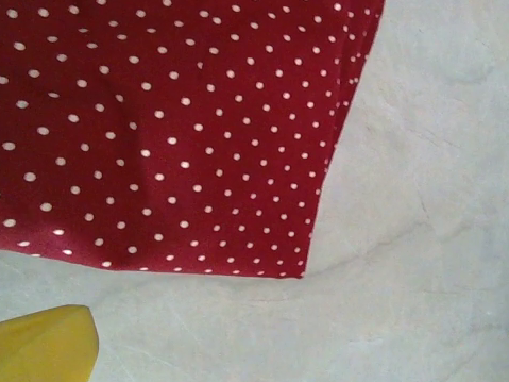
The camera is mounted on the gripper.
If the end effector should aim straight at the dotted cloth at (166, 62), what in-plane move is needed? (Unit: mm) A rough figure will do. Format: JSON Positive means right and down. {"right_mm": -57, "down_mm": -36}
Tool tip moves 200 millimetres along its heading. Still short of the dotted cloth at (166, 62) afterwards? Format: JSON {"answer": false}
